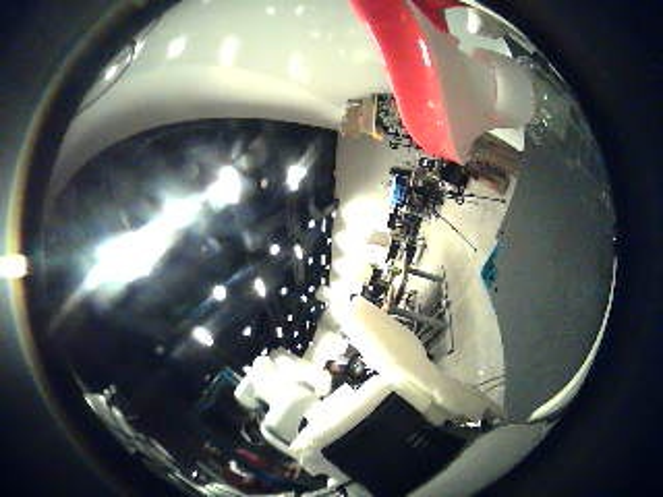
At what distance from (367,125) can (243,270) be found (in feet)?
11.519

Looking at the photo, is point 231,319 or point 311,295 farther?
point 311,295

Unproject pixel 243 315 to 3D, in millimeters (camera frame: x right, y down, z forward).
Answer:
(-2231, 1808, 3432)

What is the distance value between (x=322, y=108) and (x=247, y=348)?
597.6cm

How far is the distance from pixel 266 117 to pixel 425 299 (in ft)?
14.545

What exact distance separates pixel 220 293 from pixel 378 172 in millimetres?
5040

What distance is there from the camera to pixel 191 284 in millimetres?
2204

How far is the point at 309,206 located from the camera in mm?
4566

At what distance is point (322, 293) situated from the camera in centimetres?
675.8

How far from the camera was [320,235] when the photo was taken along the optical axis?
17.603ft

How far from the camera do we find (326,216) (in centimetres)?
533.8

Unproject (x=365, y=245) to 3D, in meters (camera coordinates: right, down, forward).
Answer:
(1.159, 0.035, 5.293)

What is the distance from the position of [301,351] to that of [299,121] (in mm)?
8155

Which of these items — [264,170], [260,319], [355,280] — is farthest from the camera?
[355,280]

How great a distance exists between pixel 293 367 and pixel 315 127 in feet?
24.563

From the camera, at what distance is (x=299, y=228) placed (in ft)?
14.607

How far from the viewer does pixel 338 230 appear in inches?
225.84

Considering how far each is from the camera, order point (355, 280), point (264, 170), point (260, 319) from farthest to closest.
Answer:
point (355, 280) → point (260, 319) → point (264, 170)

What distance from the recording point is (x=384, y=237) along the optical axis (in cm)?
490.3

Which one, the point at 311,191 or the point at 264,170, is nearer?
the point at 264,170

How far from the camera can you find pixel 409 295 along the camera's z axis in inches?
125.12

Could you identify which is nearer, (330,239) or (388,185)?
(388,185)

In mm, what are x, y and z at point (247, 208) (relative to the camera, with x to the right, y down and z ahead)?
(-1716, -741, 2926)
